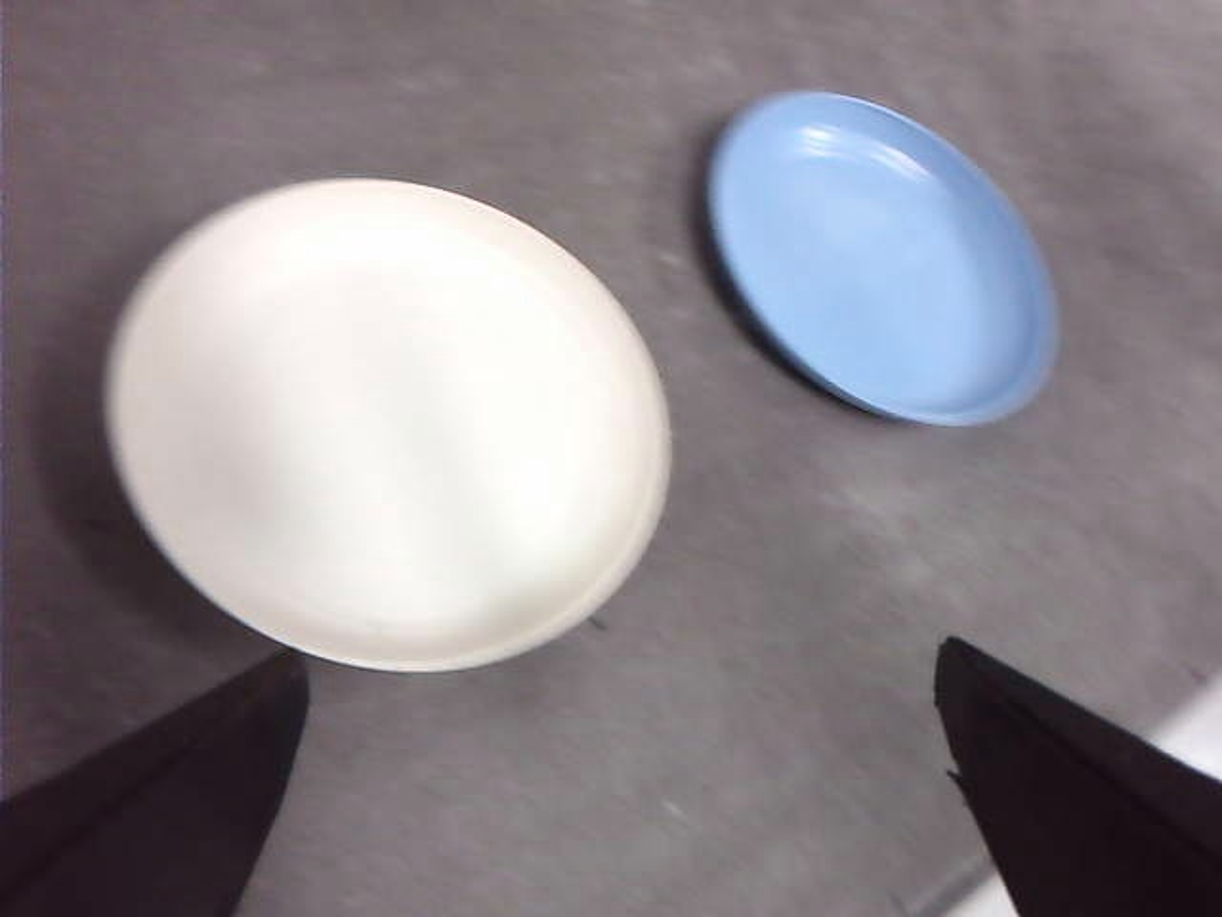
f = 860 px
Before I do anything, I need to know how wide the white plate is. Reply in plain English.

The white plate: about 20.8 cm.

